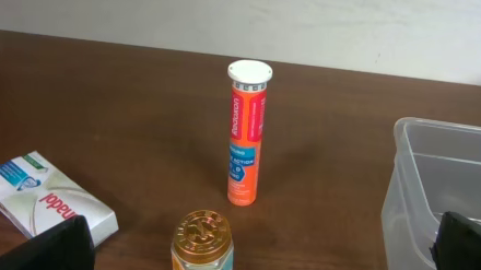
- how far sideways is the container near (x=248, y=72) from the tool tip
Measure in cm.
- left 1.5 centimetres
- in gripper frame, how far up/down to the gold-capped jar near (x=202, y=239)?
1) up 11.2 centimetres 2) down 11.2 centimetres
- 2
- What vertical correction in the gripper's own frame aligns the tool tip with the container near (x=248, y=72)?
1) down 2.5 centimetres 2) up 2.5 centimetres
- 1
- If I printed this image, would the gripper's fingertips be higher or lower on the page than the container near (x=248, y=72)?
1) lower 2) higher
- 1
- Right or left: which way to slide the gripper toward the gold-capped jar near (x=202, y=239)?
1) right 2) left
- 2
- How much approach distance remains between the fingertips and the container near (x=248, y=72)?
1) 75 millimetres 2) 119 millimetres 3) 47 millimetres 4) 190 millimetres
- 4
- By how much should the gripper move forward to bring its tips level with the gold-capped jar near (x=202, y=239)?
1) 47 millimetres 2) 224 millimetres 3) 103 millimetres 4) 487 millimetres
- 3
